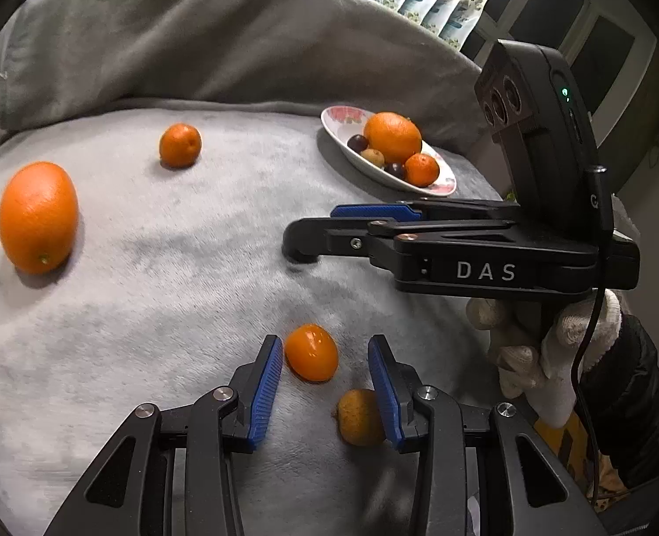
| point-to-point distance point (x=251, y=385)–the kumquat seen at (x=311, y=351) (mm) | 43 |
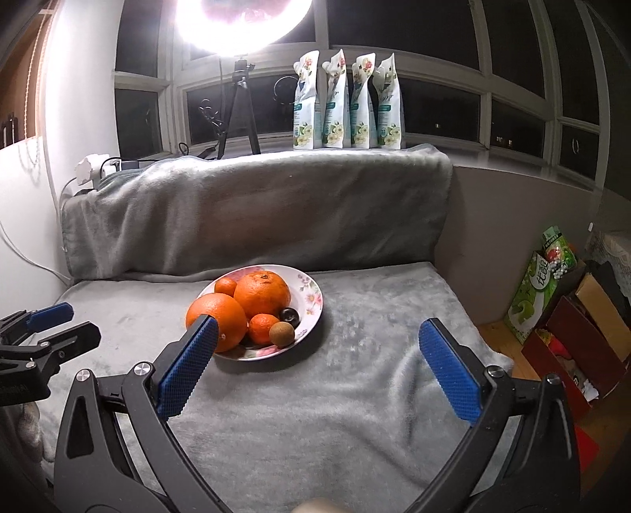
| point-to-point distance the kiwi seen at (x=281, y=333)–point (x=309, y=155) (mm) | 248 |
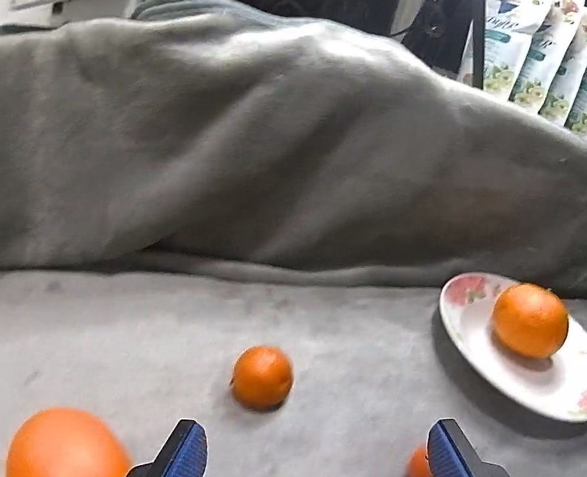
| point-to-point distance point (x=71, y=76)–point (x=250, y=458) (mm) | 279 |
